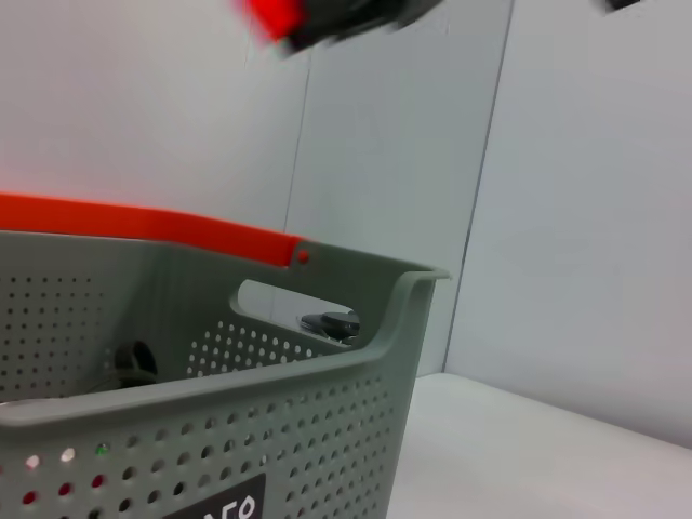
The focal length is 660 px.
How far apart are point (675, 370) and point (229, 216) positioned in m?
0.584

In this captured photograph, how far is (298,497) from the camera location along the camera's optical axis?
0.281 metres

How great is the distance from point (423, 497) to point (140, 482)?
36.9 centimetres

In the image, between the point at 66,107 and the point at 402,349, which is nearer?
the point at 402,349

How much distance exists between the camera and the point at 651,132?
0.818 meters

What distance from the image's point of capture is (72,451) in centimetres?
18.7

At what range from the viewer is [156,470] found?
0.213 metres

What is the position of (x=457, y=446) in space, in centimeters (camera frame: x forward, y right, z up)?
(66.6, 12.0, -18.4)

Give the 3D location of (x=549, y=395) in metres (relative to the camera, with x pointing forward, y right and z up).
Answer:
(0.889, 0.282, -0.176)

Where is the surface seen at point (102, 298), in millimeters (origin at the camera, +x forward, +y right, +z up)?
(468, -167, -25)

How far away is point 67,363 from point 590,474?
49.3 cm

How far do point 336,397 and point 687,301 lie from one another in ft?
2.173

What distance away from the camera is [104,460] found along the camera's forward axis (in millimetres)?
196

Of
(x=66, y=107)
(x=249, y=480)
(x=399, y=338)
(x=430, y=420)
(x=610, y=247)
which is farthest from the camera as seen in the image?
(x=610, y=247)

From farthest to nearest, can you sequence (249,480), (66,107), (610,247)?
(610,247) > (66,107) > (249,480)

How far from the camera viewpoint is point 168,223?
0.493 m

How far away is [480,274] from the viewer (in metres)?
0.935

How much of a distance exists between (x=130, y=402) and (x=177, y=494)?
4.8 centimetres

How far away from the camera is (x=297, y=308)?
2.193 ft

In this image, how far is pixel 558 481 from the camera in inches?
24.28

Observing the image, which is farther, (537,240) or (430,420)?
(537,240)

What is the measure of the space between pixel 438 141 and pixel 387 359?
1.780ft

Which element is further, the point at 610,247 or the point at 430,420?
the point at 610,247
